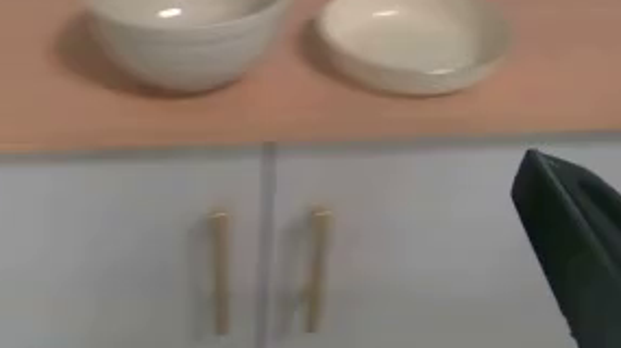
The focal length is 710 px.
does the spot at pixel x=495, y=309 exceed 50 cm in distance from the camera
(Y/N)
Y
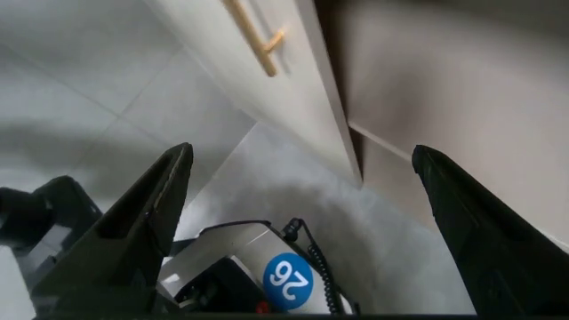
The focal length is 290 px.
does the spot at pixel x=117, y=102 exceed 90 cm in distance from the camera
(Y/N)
N
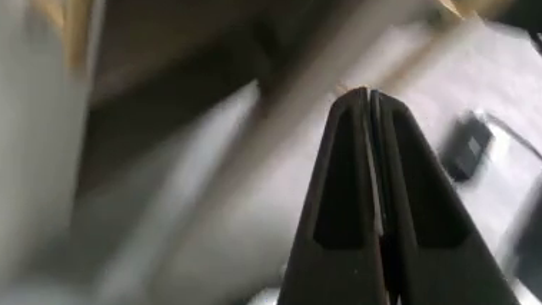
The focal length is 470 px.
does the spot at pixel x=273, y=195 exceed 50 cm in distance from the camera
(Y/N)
Y
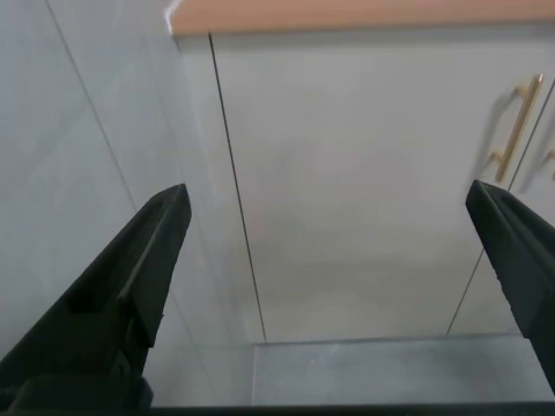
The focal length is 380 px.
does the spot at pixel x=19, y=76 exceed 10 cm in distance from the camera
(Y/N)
Y
